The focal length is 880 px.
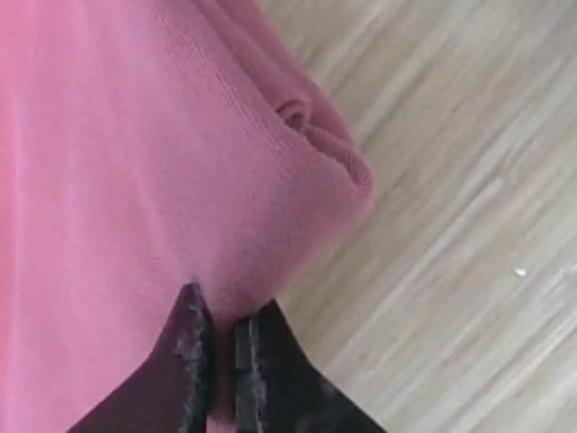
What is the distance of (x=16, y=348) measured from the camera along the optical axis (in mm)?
230

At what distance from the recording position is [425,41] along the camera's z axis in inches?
8.36

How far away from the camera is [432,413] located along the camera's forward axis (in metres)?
0.232

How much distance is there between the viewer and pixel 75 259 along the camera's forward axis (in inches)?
8.33

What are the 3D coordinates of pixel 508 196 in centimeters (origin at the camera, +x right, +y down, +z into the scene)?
(5.3, -0.5, 21.5)

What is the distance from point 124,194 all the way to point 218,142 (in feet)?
0.128

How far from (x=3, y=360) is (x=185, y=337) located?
13.3cm

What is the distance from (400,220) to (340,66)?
0.042 metres

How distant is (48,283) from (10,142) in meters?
0.040

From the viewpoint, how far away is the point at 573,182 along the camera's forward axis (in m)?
0.209

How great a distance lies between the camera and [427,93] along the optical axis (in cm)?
21.5

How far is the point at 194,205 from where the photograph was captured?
6.83 inches

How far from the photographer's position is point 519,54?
20.7 centimetres

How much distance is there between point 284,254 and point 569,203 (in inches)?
3.49

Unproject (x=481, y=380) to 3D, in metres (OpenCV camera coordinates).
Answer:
(0.049, 0.041, 0.226)

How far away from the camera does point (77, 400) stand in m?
0.218

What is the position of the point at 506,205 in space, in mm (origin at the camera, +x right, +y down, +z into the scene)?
(52, -3, 215)

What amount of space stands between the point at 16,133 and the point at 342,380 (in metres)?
0.108
